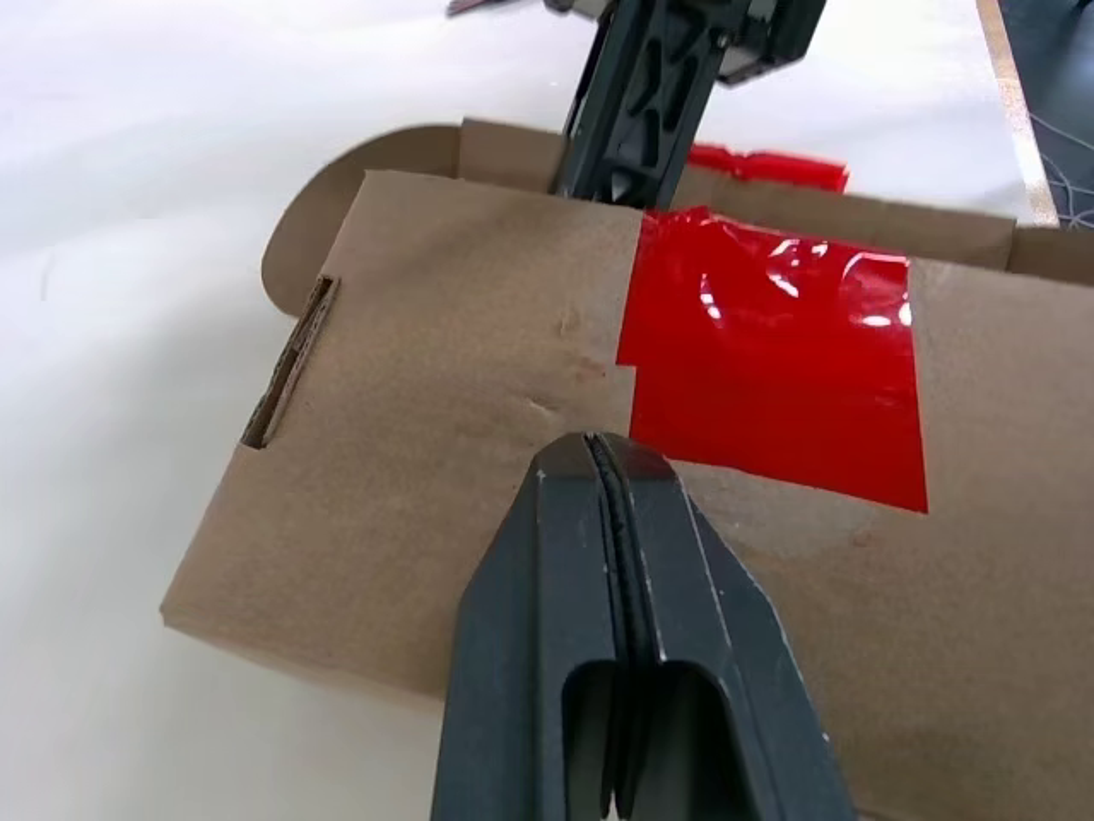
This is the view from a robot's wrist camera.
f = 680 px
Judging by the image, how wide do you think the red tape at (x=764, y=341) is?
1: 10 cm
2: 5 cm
2
